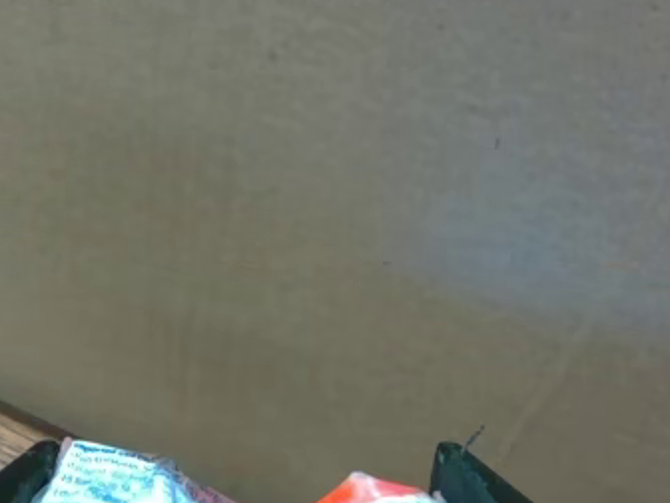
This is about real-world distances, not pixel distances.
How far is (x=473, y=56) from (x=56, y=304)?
0.471 ft

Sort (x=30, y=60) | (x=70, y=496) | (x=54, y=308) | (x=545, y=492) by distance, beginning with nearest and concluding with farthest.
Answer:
1. (x=70, y=496)
2. (x=30, y=60)
3. (x=545, y=492)
4. (x=54, y=308)

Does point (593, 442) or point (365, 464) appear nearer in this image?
point (593, 442)

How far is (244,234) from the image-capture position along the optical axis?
153 mm

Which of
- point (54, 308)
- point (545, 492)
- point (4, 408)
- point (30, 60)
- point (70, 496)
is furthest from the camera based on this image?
point (4, 408)

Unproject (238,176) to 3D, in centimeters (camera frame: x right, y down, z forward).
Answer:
(-2.2, -1.7, 14.4)

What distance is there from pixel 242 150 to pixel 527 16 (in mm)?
62

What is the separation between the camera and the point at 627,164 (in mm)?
117

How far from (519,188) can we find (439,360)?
4.9 cm

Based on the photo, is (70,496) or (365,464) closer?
(70,496)

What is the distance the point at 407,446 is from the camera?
0.177 m

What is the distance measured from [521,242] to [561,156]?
2.0 cm

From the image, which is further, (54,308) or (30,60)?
(54,308)

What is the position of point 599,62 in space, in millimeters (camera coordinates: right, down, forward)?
(42, -30, 109)

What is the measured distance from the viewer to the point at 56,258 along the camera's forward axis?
0.179 meters

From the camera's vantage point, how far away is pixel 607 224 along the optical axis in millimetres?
125

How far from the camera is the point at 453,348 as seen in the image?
153mm

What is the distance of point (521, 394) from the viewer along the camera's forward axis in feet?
0.507

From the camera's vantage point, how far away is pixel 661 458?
0.153 meters

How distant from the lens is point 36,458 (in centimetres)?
8.0

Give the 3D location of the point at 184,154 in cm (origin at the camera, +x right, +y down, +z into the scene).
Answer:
(-3.5, -2.2, 14.4)

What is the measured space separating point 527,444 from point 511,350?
1.17 inches
